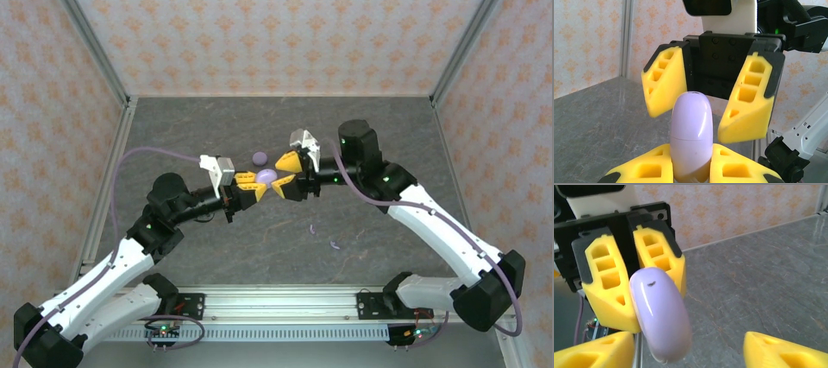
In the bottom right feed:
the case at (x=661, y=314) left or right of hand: left
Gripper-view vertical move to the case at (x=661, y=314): up
